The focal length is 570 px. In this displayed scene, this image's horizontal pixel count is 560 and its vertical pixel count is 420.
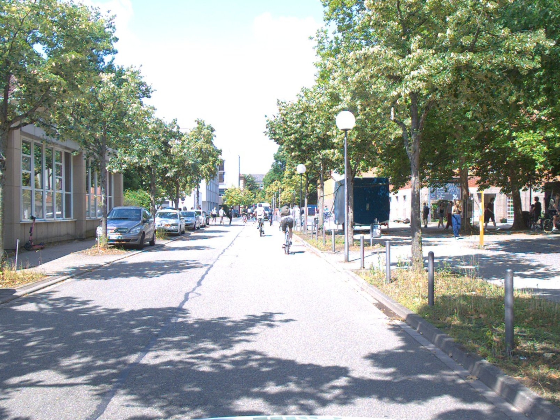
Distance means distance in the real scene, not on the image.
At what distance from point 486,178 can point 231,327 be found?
1454 inches

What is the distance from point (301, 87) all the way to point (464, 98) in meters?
19.7

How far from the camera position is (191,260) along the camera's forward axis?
55.4ft

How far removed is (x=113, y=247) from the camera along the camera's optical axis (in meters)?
20.9

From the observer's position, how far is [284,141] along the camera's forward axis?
29519mm

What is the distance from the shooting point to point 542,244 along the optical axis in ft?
61.3

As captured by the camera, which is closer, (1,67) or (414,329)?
(414,329)

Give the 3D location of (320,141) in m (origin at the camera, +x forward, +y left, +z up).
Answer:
(27.47, -1.97, 3.18)

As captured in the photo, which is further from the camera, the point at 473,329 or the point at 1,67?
the point at 1,67

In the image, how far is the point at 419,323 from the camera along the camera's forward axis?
754cm

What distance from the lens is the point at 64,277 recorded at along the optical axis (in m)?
12.7

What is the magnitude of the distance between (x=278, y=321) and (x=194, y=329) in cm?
122

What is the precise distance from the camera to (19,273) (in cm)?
1400

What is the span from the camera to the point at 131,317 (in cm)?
808

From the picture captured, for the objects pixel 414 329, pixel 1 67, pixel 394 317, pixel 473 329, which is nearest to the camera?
pixel 473 329

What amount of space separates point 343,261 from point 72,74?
8502 millimetres

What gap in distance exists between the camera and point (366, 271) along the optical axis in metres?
12.7

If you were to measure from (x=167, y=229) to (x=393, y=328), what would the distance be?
26.0 metres

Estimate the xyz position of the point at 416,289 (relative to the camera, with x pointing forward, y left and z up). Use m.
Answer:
(9.86, -2.36, -1.31)

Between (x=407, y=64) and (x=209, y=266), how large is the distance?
764 cm

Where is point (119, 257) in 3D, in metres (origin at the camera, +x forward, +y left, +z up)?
(18.42, 5.25, -1.48)

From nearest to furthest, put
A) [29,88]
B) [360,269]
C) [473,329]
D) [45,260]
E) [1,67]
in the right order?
1. [473,329]
2. [1,67]
3. [29,88]
4. [360,269]
5. [45,260]

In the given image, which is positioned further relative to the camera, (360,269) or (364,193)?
(364,193)
